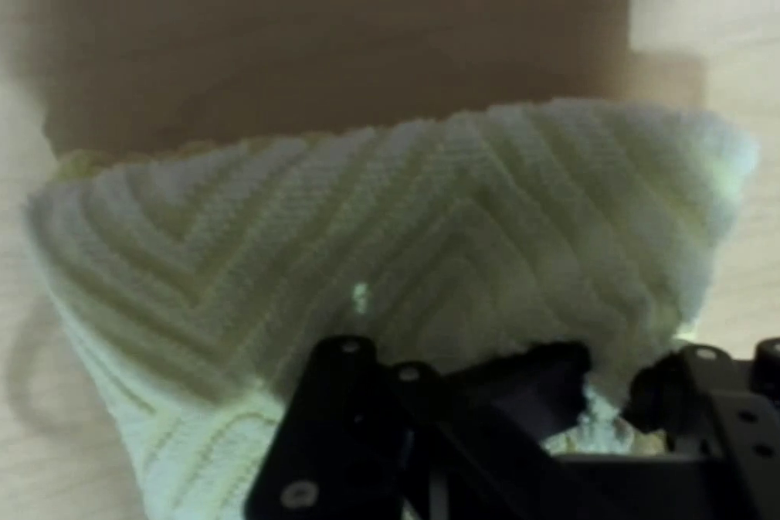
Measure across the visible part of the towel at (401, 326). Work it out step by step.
Actual span ~ 14.9 cm
Opposite edges: (83, 362), (703, 293)
Apparent span = sqrt((703 - 83)**2 + (362 - 293)**2) = 624 px
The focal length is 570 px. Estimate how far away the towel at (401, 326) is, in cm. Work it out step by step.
Distance = focal length * actual span / apparent span = 570 * 14.9 / 624 = 13.6 cm
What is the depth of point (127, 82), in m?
0.144
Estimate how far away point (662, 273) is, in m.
0.134
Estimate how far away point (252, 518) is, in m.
0.080
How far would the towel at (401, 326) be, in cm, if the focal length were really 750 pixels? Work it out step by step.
Distance = focal length * actual span / apparent span = 750 * 14.9 / 624 = 17.9 cm
